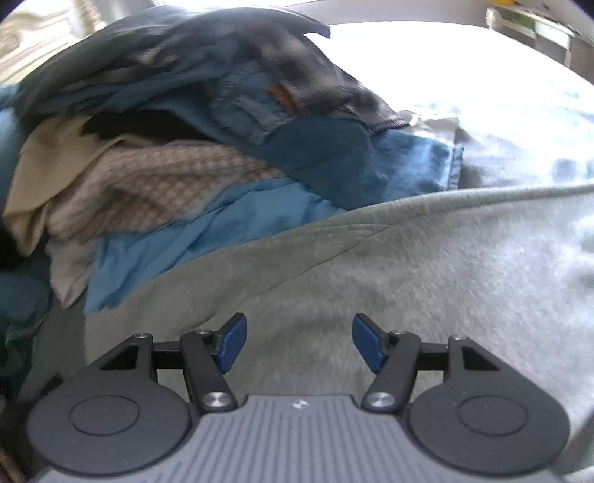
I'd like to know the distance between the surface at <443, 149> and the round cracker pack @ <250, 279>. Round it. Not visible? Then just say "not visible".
not visible
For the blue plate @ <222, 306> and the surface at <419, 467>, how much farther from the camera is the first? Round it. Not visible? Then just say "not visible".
not visible
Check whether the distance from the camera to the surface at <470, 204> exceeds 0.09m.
Yes
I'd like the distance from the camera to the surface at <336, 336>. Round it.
About 0.17m
